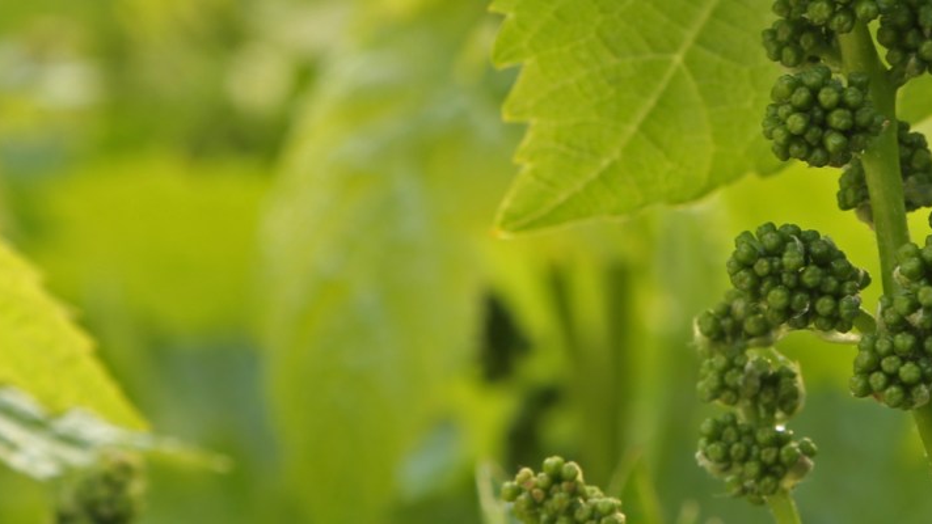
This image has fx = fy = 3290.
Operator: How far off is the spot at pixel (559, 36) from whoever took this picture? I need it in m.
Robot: 0.335 metres.
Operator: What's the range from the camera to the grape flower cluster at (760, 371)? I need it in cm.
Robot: 32.6 centimetres.
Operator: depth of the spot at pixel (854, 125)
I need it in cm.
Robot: 30.4 centimetres.
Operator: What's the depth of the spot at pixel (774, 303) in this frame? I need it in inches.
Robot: 12.3 inches.
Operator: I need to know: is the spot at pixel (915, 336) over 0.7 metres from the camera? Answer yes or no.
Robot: No.
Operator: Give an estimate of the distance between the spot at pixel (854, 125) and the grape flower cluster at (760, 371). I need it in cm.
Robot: 3.3 centimetres.
